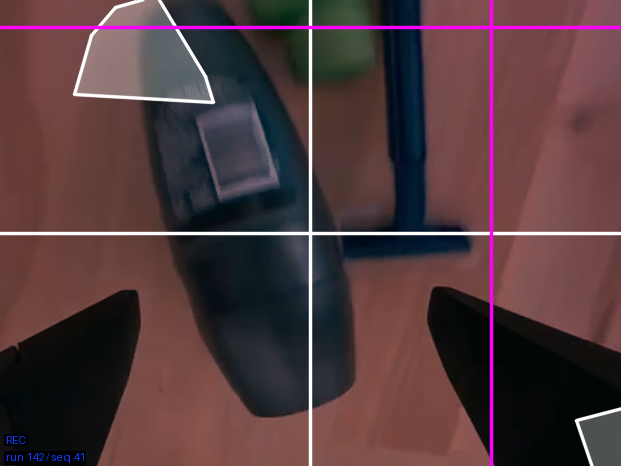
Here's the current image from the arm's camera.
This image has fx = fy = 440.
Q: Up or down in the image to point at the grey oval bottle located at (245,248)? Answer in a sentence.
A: Go up.
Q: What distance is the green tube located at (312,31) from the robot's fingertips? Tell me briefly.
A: 0.075 m in a straight line.
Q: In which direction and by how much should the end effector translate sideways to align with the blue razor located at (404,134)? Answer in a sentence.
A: My estimate is 0.034 m right.
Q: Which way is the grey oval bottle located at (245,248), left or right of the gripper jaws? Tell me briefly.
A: Left for the grey oval bottle located at (245,248).
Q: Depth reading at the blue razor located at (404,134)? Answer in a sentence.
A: The camera is 0.130 m from the blue razor located at (404,134).
